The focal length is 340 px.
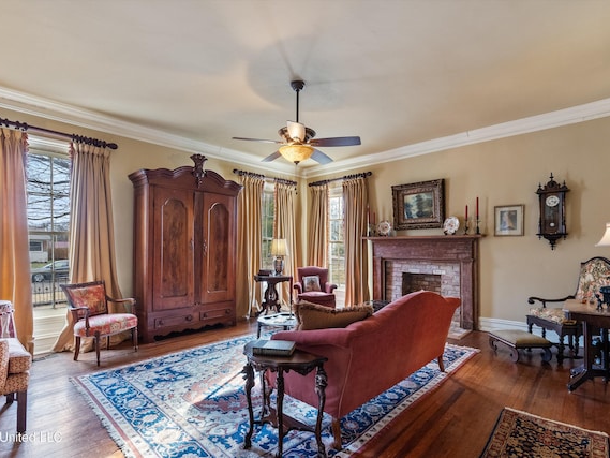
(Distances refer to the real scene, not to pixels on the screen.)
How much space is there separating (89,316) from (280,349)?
3.14 m

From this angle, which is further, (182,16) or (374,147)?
(374,147)

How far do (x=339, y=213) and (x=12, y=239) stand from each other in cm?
509

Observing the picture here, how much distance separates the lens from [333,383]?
7.20 ft

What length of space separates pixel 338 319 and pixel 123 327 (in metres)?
2.93

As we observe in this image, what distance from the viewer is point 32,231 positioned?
417 centimetres

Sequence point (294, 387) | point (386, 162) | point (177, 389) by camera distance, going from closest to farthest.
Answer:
point (294, 387) → point (177, 389) → point (386, 162)

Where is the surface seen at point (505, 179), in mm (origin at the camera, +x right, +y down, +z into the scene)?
(2917, -715, 4822)

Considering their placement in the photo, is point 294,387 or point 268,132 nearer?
point 294,387

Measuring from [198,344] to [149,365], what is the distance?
2.64ft

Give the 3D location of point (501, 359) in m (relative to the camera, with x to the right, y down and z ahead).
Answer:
(2.21, 1.47, 3.73)

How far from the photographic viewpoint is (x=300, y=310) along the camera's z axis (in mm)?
2300

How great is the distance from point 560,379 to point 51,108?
635 cm

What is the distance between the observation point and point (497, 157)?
4889mm

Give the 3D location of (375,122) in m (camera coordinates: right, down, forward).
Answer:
(1.00, -1.49, 4.71)

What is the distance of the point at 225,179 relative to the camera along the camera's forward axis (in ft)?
18.8

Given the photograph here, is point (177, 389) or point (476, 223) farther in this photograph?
point (476, 223)

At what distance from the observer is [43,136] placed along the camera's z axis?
4.18m

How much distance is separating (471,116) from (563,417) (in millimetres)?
3555

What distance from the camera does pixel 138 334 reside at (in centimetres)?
457

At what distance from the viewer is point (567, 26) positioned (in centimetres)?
260

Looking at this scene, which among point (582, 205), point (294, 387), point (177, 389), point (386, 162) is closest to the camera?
point (294, 387)

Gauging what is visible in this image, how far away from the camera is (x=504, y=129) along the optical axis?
4.76 metres
